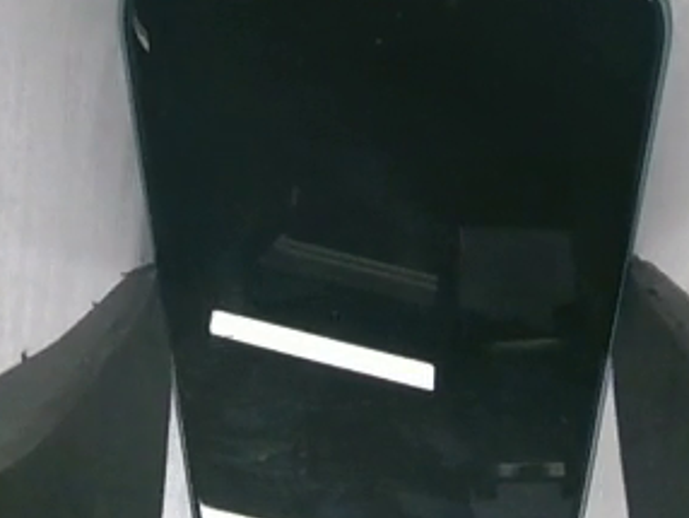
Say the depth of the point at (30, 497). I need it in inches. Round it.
Depth: 3 inches.

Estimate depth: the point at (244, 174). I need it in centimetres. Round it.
Looks like 13 centimetres.

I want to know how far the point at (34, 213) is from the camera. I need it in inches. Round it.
Estimated at 6 inches.

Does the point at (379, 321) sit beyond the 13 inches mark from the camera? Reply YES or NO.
NO

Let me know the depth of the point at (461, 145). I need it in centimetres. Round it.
13 centimetres from the camera.

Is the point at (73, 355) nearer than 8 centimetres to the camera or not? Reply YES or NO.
NO

